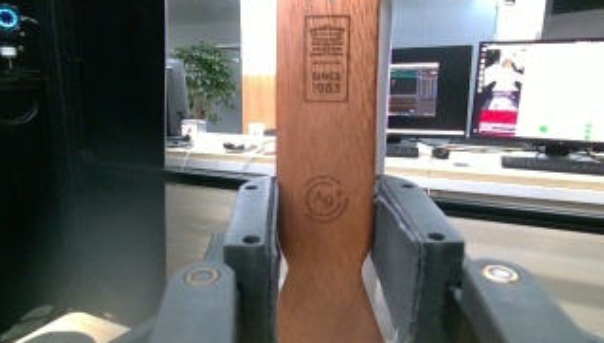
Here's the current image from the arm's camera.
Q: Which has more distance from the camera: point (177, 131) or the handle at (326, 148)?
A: point (177, 131)
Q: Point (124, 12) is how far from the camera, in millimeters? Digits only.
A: 1356
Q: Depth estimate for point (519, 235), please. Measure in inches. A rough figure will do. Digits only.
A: 53
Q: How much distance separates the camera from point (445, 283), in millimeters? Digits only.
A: 76
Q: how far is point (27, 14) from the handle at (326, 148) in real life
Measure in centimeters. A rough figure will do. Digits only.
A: 165
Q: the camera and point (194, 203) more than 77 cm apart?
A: yes
